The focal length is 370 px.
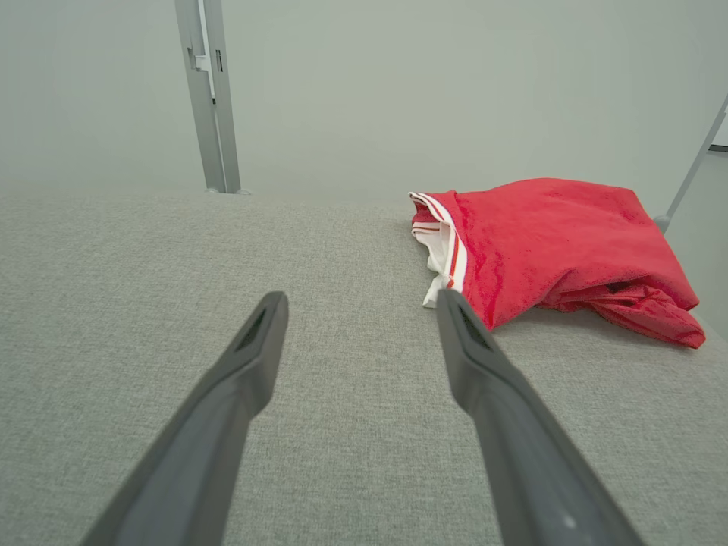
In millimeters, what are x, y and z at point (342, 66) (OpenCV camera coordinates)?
(-40, -377, 677)

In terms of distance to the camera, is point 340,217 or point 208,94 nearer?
point 340,217

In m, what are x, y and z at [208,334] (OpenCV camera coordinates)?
(-0.104, 0.042, 0.247)

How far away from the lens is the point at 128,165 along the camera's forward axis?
76.3 cm

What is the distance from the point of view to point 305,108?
2.351ft

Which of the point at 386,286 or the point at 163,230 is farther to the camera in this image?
the point at 163,230

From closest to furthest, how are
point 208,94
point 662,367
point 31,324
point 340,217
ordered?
point 31,324 → point 662,367 → point 340,217 → point 208,94

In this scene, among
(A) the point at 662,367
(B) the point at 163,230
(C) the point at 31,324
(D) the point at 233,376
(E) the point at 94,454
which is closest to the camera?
(D) the point at 233,376

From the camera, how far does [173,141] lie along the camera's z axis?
2.430ft

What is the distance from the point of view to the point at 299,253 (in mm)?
338

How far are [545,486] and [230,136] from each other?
80.5 cm

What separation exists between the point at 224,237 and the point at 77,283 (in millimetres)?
123

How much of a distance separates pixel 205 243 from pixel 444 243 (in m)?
0.218

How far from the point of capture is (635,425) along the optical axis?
228mm

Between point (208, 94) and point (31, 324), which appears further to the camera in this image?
point (208, 94)

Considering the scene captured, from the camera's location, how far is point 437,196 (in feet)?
1.231

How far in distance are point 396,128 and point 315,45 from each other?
21.2 cm

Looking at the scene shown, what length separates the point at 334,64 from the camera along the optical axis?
2.214ft

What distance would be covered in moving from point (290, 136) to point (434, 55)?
0.308 meters

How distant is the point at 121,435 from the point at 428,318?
0.204 m

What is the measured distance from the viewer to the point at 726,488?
201 mm

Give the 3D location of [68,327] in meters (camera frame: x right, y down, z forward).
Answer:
(-0.199, 0.037, 0.239)

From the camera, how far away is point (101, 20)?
0.614 metres
